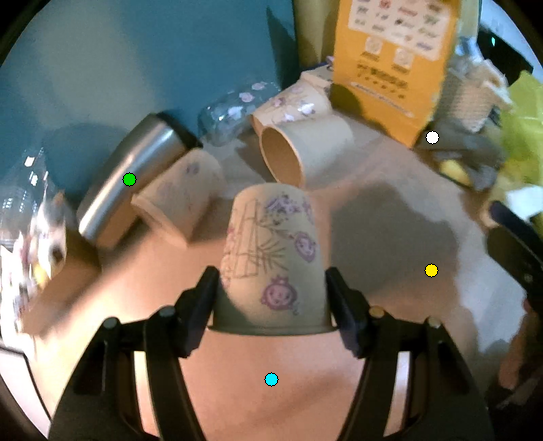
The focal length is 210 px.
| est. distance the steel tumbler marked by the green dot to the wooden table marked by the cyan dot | 23.8 cm |
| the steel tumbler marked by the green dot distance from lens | 18.1 cm |
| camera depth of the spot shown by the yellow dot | 16.7 cm |
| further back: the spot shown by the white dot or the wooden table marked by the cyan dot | The spot shown by the white dot |
